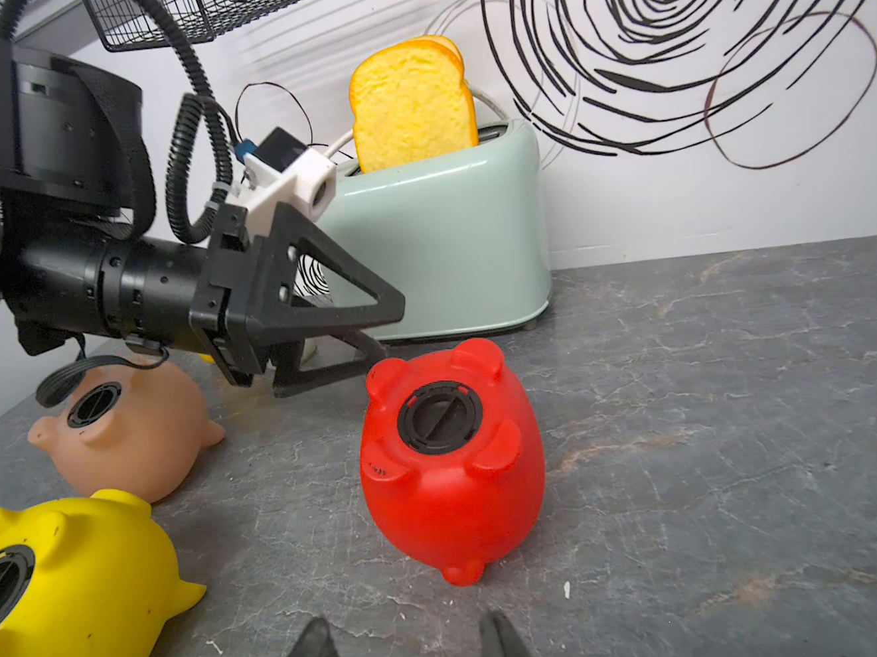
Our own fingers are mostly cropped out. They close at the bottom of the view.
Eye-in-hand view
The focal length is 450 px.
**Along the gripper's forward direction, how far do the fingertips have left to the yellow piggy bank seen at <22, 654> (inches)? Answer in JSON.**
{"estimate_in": 2.4}

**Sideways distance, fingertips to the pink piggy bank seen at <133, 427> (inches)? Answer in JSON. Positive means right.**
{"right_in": -8.0}

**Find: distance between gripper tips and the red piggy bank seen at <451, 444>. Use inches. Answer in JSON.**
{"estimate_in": 4.8}

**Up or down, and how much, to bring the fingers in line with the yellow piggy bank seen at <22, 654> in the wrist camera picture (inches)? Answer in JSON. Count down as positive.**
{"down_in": 3.9}

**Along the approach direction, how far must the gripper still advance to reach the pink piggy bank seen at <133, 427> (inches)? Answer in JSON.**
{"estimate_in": 8.6}

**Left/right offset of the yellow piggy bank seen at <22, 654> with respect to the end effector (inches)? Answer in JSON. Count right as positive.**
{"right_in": -6.6}

